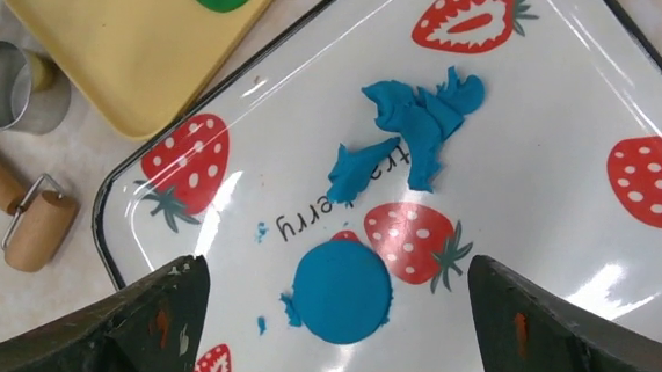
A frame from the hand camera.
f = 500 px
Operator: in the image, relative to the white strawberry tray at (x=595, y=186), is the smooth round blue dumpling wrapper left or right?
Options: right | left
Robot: left
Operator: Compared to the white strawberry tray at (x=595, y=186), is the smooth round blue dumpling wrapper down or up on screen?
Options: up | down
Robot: down
